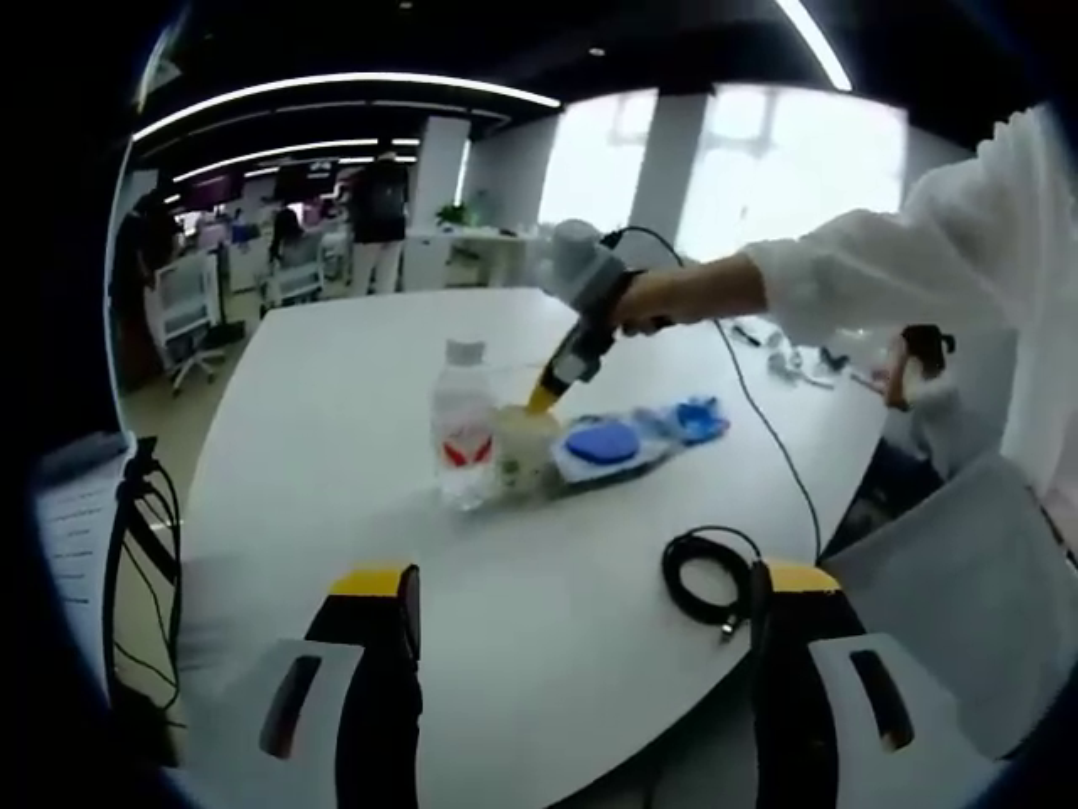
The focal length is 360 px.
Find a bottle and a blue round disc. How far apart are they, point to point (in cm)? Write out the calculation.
Bottle: at (462, 403), depth ≈ 28.9 cm
Blue round disc: at (603, 445), depth ≈ 47.5 cm
Offset in the image plane ≈ 14.2 cm
Depth offset = 47.5 − 28.9 = 18.6 cm
Total distance = √(offset in the image plane² + depth offset²) = √(14.2² + 18.6²) = 23.4 cm
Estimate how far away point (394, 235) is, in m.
2.17
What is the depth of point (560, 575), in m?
0.31
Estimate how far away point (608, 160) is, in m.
3.16
